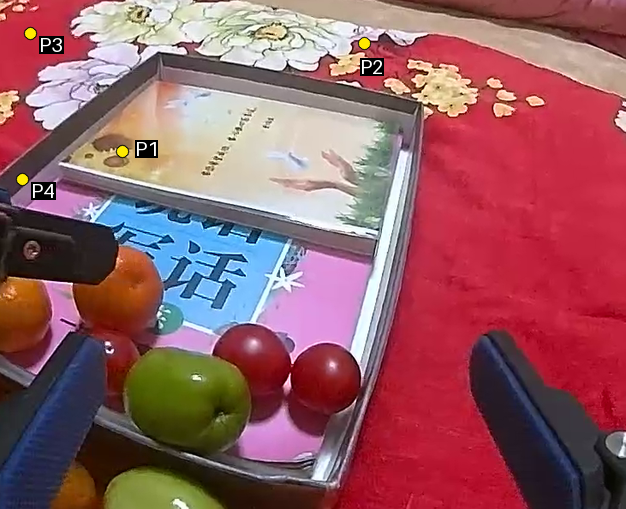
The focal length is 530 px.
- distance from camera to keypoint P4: 284 millimeters.
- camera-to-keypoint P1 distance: 327 millimeters.
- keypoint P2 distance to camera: 492 millimeters.
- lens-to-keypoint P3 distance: 470 millimeters.
